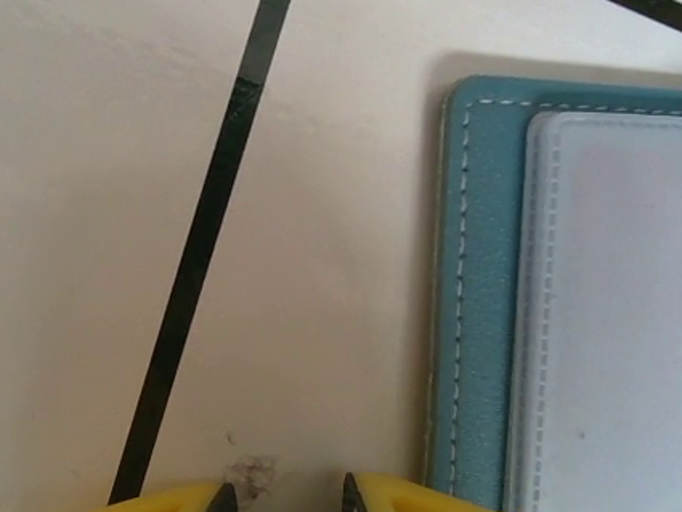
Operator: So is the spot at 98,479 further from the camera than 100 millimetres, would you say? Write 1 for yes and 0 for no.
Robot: 0
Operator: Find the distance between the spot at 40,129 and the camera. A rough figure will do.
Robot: approx. 78 millimetres
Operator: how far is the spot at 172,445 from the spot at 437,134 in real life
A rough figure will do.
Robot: approx. 58 millimetres
